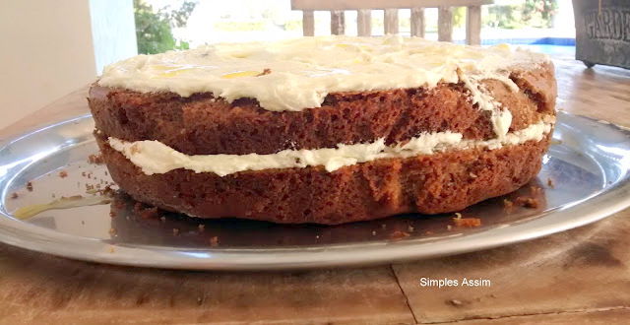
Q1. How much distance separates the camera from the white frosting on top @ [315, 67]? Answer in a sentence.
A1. It's about 52.4 centimetres away.

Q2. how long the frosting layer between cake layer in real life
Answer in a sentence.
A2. I'd put the frosting layer between cake layer at 22.7 centimetres.

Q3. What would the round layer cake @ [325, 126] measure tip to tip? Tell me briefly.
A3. 24.0 centimetres end to end.

